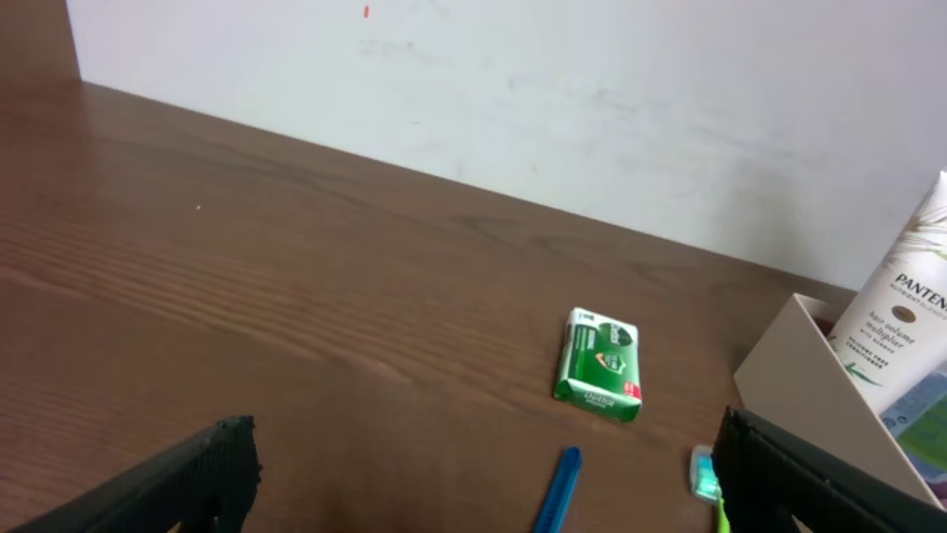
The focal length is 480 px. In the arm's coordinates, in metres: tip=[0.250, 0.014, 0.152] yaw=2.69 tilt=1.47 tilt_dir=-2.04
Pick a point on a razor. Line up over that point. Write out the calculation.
Razor: pixel (558, 490)
Where the gripper would land: below the image
Gap right in the image ≈ 0.090 m
Gap up in the image ≈ 0.103 m
Image right, in the arm's axes = (cos(yaw), sin(yaw)) = (cos(2.69), sin(2.69)) = (-0.900, 0.436)
Image up, in the arm's axes = (-sin(yaw), cos(yaw)) = (-0.436, -0.900)
Move = gap right × image right + gap up × image up = 0.090 × (-0.900, 0.436) + 0.103 × (-0.436, -0.900) = (-0.126, -0.053) m
Goal = tip + move = (0.250, 0.014) + (-0.126, -0.053) = (0.124, -0.039) m
Length of the move = √((-0.126)² + (-0.053)²) = 0.137 m
Lined up before the move (within 0.02 m)? 0.137 ≥ 0.02, so no
